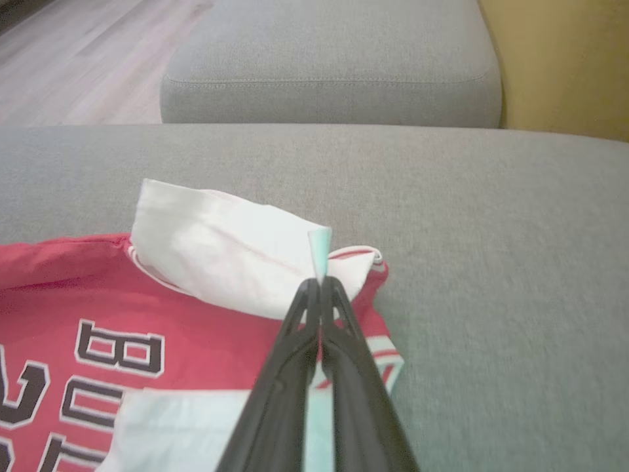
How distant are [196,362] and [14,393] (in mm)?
117

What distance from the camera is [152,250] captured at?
164mm

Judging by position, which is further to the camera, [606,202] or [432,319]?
[606,202]

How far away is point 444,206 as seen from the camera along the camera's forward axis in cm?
25.7

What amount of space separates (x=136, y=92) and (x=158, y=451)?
1.397m

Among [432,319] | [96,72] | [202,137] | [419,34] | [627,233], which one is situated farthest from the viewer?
[96,72]

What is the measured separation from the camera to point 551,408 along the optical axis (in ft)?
0.537

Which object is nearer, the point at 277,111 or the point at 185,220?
the point at 185,220

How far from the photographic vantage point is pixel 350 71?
1.599 feet

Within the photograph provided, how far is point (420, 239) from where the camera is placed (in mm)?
237

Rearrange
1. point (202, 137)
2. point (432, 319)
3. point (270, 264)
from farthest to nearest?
point (202, 137) > point (432, 319) > point (270, 264)

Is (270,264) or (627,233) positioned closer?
(270,264)

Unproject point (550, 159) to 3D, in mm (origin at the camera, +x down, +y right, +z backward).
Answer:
(-70, 215, -295)

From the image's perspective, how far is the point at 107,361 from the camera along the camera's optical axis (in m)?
0.191

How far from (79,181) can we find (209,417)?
268 mm

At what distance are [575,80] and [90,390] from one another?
0.559m

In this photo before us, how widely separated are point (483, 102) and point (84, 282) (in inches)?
21.15

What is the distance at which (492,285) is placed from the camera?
0.691ft

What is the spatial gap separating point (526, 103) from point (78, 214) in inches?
21.92

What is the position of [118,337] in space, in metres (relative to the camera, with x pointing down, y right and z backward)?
(0.064, -0.125, -0.200)

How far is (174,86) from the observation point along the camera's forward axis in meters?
0.541

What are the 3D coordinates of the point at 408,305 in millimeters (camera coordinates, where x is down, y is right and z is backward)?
(45, 61, -205)

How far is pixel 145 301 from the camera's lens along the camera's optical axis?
0.692 feet
